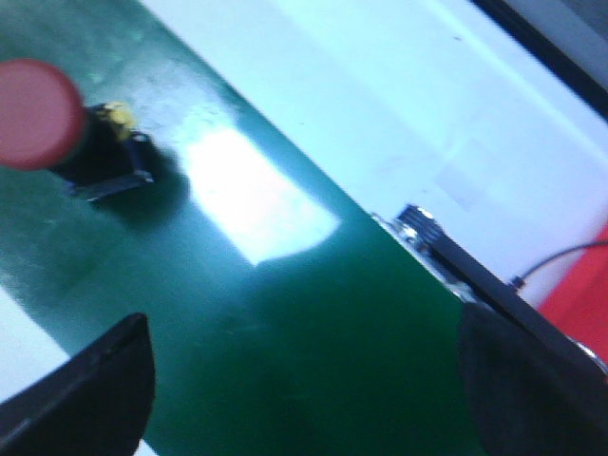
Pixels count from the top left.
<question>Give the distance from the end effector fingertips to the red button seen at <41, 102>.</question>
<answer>roughly 106 millimeters</answer>
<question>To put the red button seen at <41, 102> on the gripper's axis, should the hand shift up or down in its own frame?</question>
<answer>up</answer>
